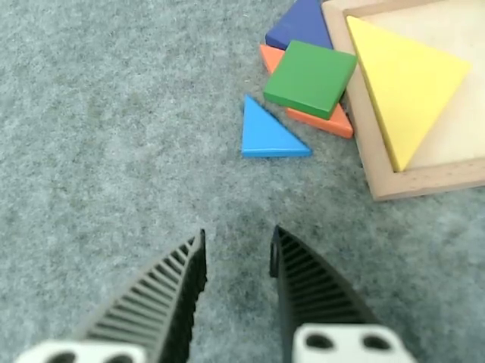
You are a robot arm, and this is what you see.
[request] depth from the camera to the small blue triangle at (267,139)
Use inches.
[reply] 6.3 inches
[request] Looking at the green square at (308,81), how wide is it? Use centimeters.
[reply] 3.4 centimeters
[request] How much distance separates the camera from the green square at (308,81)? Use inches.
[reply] 6.4 inches
